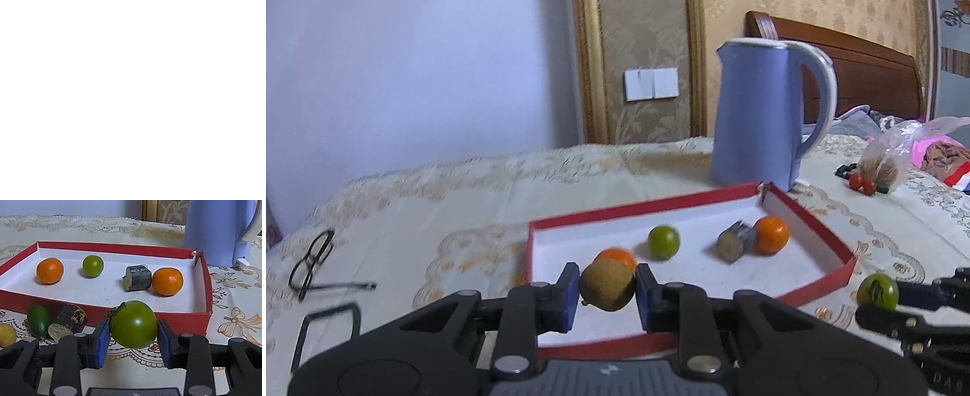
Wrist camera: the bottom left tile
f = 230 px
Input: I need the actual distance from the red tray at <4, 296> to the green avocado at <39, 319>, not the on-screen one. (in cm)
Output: 7.7 centimetres
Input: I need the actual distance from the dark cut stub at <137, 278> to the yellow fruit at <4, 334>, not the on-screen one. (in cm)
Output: 18.8 centimetres
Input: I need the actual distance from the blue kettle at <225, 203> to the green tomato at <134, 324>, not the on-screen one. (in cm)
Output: 33.6 centimetres
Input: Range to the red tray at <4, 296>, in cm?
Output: 26.9 centimetres
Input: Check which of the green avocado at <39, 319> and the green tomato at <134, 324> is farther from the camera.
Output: the green avocado
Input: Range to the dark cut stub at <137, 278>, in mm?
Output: 319 millimetres
